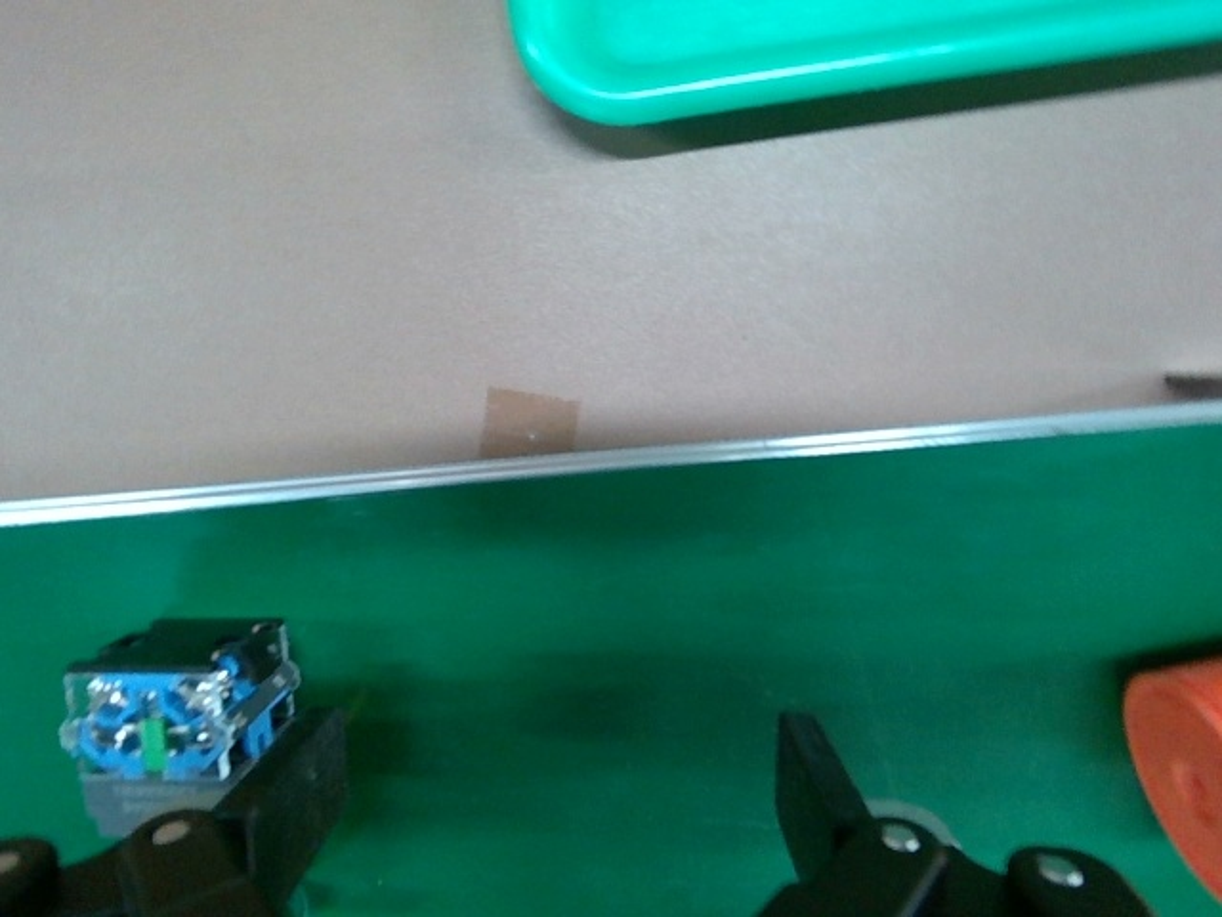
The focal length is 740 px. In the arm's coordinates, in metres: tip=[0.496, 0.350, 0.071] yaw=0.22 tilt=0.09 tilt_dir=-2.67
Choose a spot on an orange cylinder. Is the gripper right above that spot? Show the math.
Orange cylinder: pixel (1177, 763)
Spot straight below the gripper: (572, 713)
Error right in the image ≈ 0.124 m
Error up in the image ≈ 0.001 m
Image right, in the arm's axes = (cos(yaw), sin(yaw)) = (cos(0.22), sin(0.22)) = (0.976, 0.218)
Image up, in the arm's axes = (-sin(yaw), cos(yaw)) = (-0.218, 0.976)
Move = error right × image right + error up × image up = 0.124 × (0.976, 0.218) + 0.001 × (-0.218, 0.976) = (0.121, 0.028) m
Target = tip + move = (0.496, 0.350) + (0.121, 0.028) = (0.617, 0.378) m
Length of the move = √(0.121² + 0.028²) = 0.124 m
Lined up (within 0.02 m)? 0.124 ≥ 0.02, so no
